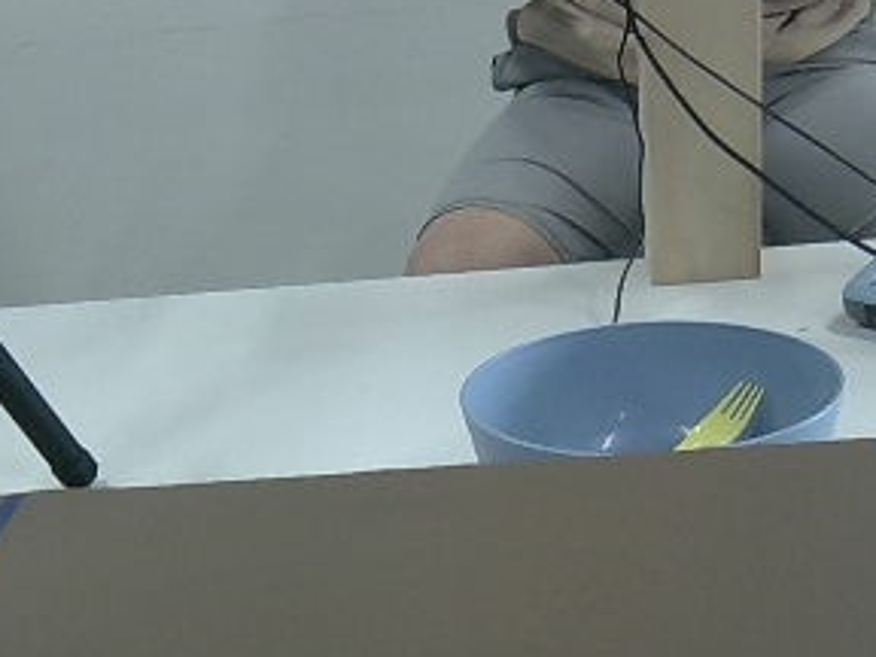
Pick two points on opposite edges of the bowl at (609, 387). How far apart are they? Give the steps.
True size ≈ 19.7 cm
Edge pixels: (460, 400), (839, 375)
Size in pixels = √((839 − 460)² + (400 − 375)²) = 380 px
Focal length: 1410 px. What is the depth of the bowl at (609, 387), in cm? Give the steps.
Distance = focal length × true size ÷ size in pixels = 1410 × 19.7 ÷ 380 = 73.1 cm
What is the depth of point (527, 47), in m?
1.595
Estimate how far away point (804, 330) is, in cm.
107.0
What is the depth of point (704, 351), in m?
0.804
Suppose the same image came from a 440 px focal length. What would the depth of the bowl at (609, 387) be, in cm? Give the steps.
Distance = focal length × true size ÷ size in pixels = 440 × 19.7 ÷ 380 = 22.8 cm
